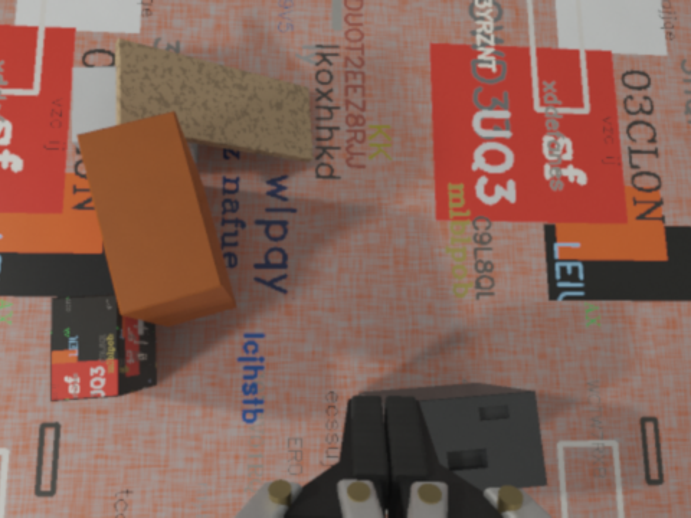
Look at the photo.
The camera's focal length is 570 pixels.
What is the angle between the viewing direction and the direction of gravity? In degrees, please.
12°.
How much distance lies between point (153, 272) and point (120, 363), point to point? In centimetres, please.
5.0 centimeters.
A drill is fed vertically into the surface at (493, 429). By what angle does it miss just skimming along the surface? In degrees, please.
90°.
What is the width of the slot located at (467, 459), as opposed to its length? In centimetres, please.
0.9 centimeters.
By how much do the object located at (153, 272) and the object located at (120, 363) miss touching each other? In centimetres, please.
0.5 centimeters.
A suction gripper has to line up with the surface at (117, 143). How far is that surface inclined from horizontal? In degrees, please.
0°.
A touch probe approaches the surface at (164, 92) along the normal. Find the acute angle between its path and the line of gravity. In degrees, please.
30°.
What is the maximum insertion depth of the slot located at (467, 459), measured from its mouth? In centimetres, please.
0.8 centimeters.
